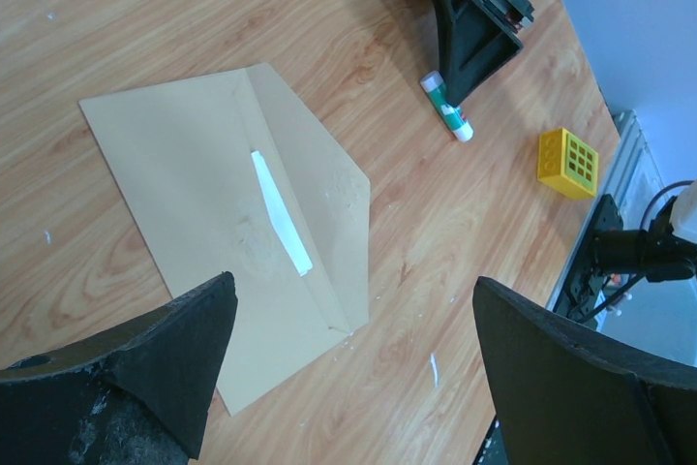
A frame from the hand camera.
Q: Distance of the green-and-white glue stick at pixel (434, 87) from the lens?
A) 40.4 centimetres
B) 120.5 centimetres
C) 69.8 centimetres
D) 208.1 centimetres
A: A) 40.4 centimetres
Q: Relative to my fingertips, how far to the side is the green-and-white glue stick at pixel (434, 87)?
A) right by 7.4 centimetres
B) left by 7.4 centimetres
A: A) right by 7.4 centimetres
